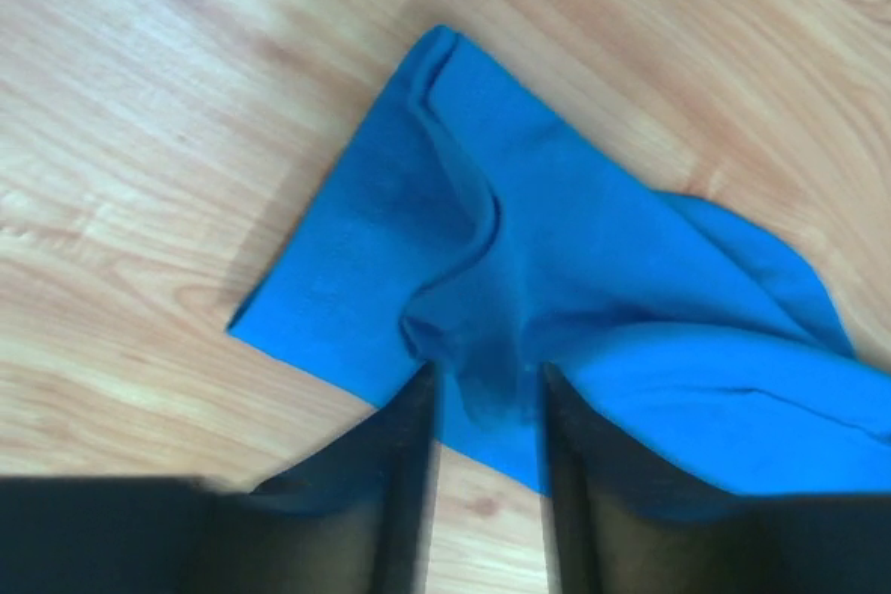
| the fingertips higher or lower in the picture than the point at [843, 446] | higher |
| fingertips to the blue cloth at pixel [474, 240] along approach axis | 6.7 cm |
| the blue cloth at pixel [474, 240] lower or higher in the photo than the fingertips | higher |
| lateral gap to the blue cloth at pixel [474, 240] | left: 0.6 cm |
